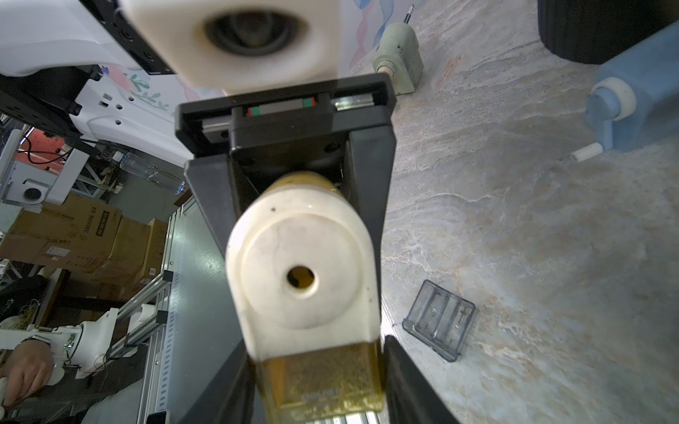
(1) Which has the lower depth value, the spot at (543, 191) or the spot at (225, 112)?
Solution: spot at (225, 112)
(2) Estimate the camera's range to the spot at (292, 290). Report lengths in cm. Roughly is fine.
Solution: 7
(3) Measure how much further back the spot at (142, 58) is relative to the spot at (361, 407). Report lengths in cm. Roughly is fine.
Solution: 9
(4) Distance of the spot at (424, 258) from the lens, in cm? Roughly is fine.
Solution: 31
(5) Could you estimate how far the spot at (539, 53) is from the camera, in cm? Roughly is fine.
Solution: 31
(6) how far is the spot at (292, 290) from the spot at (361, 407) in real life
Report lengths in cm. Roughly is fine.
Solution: 5
